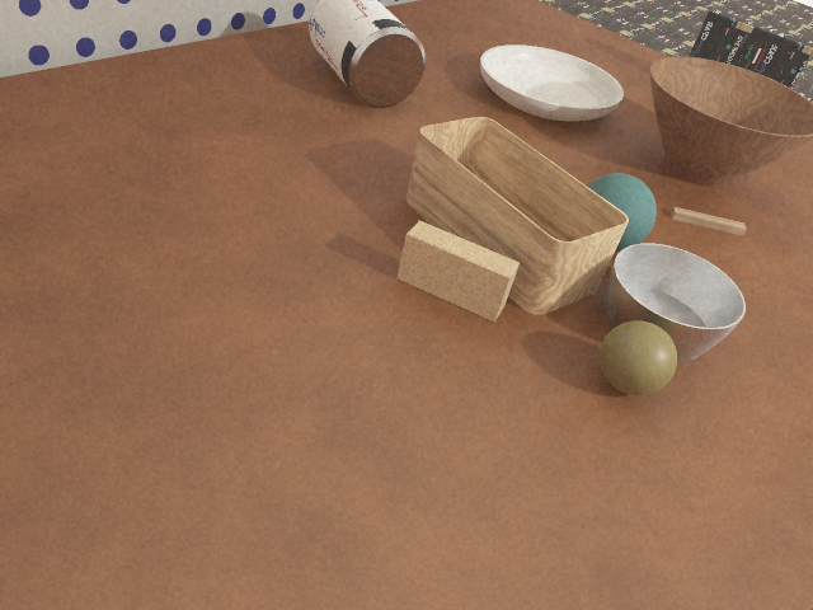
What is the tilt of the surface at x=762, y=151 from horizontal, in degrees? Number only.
60
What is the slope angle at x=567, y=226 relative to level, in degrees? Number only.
90
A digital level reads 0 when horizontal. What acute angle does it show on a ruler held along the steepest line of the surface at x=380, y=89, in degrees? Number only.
90
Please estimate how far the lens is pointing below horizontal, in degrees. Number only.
40
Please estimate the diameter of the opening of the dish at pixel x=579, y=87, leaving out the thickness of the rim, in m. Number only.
0.142
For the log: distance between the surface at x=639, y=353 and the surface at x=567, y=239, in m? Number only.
0.136
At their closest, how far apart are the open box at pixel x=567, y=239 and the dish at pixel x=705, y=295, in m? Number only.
0.003
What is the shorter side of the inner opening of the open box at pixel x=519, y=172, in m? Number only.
0.067
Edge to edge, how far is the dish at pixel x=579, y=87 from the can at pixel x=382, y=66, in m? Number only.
0.079
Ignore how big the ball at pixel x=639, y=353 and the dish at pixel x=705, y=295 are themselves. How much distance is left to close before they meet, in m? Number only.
0.006
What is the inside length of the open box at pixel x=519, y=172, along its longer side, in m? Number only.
0.147
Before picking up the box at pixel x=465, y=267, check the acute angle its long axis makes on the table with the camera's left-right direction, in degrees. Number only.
26
